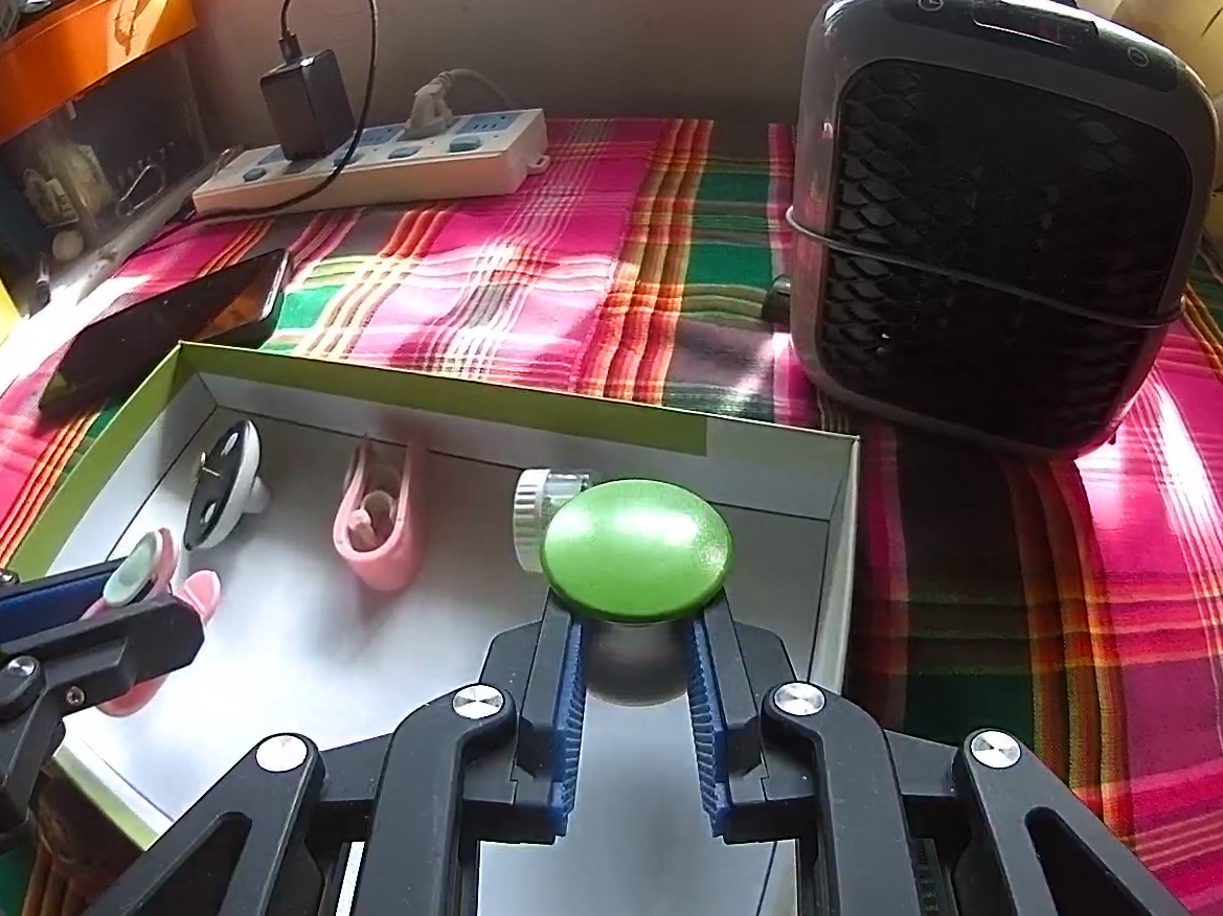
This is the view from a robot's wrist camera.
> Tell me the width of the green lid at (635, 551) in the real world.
It measures about 3.2cm.
